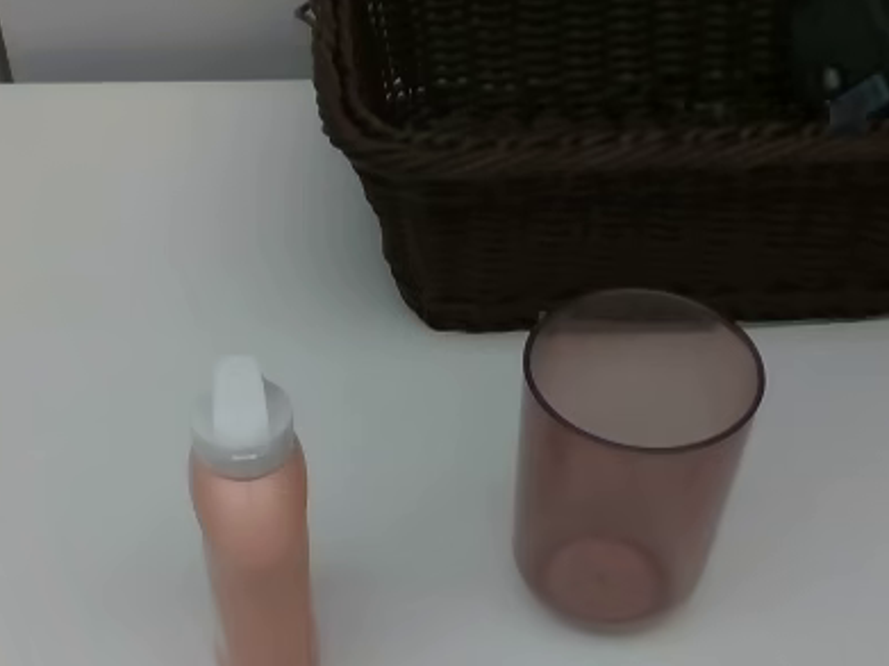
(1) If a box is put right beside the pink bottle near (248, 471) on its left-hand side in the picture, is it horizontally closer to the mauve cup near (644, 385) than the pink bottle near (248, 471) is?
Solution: no
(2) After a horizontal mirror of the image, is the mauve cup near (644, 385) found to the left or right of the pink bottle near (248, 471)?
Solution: left
